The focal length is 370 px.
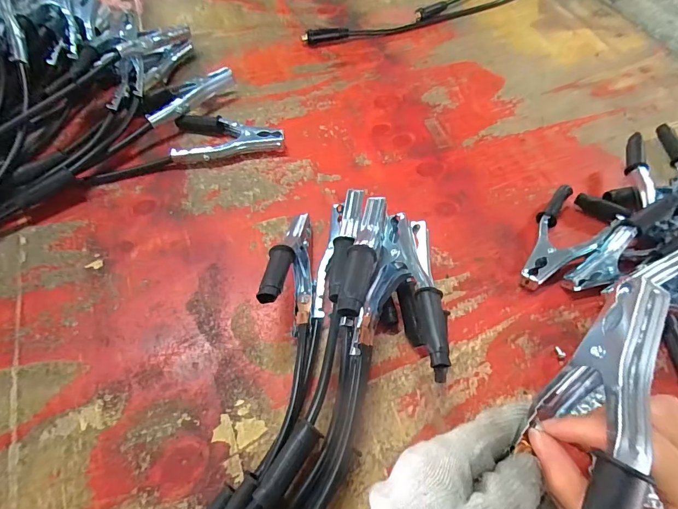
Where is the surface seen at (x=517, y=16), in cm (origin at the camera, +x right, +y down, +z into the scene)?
(34.7, -46.2, 72.5)

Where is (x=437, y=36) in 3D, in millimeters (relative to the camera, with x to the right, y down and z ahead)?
(175, -387, 662)

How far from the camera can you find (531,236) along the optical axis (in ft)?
1.440

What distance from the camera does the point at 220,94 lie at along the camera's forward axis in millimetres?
544

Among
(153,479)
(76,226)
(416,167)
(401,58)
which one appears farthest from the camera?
(401,58)

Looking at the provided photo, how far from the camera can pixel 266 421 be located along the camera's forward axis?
0.320 m

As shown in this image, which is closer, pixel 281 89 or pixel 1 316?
pixel 1 316

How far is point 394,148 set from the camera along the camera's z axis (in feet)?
1.674

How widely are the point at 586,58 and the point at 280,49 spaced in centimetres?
54.1

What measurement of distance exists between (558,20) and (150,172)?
2.635ft

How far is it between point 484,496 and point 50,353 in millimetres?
373

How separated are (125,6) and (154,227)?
1.781 feet

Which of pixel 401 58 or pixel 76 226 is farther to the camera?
pixel 401 58

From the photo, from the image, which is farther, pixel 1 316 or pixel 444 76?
pixel 444 76

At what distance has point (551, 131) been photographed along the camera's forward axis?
0.552 metres

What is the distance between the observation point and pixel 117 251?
0.403 meters

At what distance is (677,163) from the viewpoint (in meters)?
0.512

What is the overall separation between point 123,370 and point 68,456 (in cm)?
7.2

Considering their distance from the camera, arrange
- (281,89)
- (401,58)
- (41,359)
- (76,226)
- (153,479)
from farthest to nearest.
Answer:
(401,58)
(281,89)
(76,226)
(41,359)
(153,479)

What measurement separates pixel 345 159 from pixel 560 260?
0.280 metres

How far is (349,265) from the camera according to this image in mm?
295

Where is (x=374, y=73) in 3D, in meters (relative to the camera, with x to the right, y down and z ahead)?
(0.057, -0.291, 0.598)

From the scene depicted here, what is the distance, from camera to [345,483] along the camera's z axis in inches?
11.75
